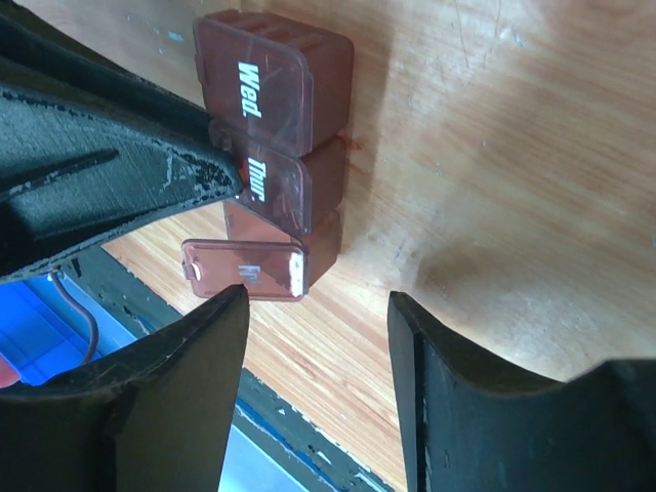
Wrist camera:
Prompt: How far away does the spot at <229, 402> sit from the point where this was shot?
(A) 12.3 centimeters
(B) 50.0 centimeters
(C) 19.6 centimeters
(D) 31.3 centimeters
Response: (A)

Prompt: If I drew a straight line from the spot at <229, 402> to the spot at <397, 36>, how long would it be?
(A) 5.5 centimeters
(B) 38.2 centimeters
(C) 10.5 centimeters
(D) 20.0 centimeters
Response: (C)

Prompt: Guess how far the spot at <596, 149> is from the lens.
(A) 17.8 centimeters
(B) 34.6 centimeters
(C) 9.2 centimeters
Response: (C)

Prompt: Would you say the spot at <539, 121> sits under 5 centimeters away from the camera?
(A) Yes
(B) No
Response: (B)

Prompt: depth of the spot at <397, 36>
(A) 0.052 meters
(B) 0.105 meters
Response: (B)

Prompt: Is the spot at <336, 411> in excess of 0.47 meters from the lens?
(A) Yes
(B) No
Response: (B)

